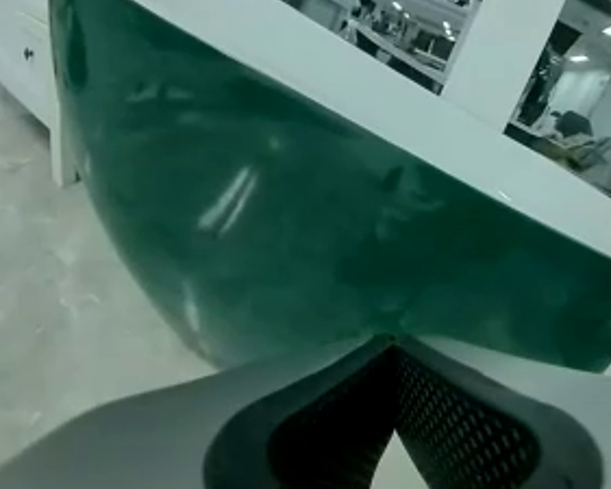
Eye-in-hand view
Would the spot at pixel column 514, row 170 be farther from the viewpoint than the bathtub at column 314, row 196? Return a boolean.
True
